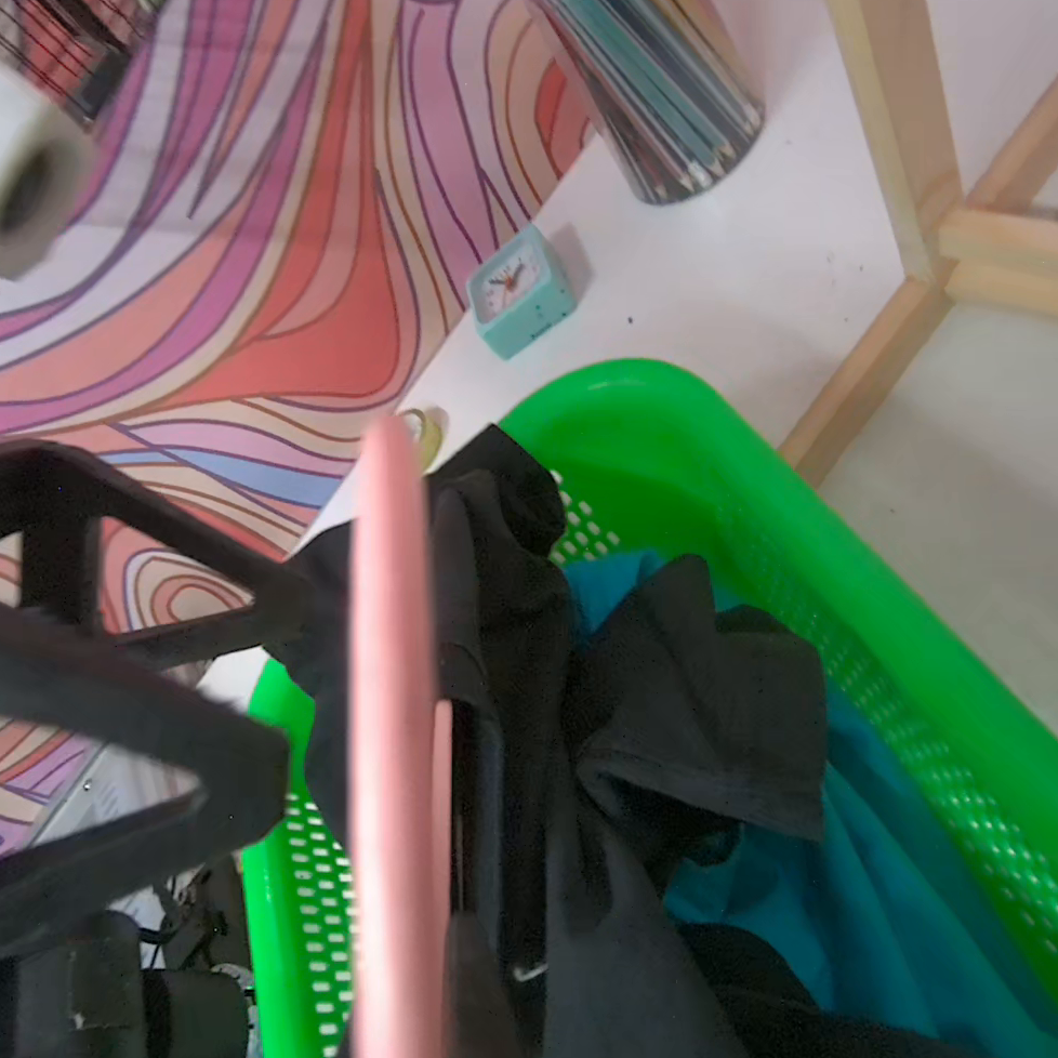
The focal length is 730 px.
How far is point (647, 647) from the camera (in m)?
0.227
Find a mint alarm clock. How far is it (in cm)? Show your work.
Position in the image: (519, 295)
Opposite edges: (475, 324), (558, 262)
Size in pixels = sqrt((558 - 475)^2 + (324 - 262)^2) = 104 px
Real size: about 6.5 cm
Depth = focal length * real size / size in pixels = 730 * 6.5 / 104 = 45.6 cm
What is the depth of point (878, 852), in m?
0.217
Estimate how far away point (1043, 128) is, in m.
0.305
